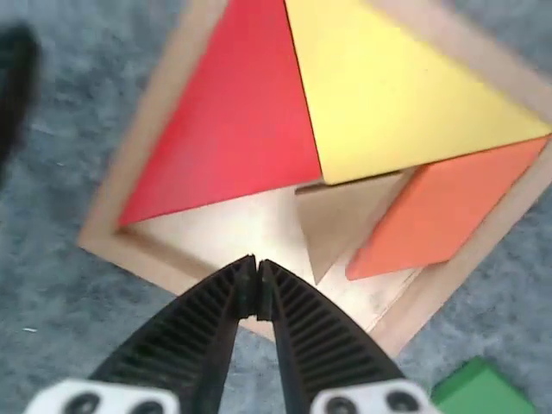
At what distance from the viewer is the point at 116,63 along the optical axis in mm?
121

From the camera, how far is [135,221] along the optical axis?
0.128m

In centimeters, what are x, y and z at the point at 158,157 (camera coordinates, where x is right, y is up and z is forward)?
(-3.9, 1.5, 12.0)

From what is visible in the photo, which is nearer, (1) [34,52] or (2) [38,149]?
(1) [34,52]

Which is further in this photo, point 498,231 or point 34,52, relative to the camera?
point 498,231

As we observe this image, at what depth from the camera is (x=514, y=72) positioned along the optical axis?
0.364 ft

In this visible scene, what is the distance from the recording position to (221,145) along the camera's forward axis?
11.8 cm

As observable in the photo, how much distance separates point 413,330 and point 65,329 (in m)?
0.135

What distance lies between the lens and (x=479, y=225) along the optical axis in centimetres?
12.7

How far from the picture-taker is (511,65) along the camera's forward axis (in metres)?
0.111

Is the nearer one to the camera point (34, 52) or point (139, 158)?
point (34, 52)

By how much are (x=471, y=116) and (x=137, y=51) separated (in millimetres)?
102

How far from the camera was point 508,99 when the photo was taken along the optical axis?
0.370 ft

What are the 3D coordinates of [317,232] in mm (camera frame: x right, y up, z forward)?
(11, -9, 132)

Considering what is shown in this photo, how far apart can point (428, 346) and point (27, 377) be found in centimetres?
16.6

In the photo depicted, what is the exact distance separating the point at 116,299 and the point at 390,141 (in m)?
0.115

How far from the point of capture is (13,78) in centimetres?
7.5

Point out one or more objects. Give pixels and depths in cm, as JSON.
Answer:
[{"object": "large red triangle", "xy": [233, 121], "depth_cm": 11.6}, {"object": "square wooden tray", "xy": [215, 233], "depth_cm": 13.7}, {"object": "large yellow triangle", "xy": [389, 85], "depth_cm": 11.2}]
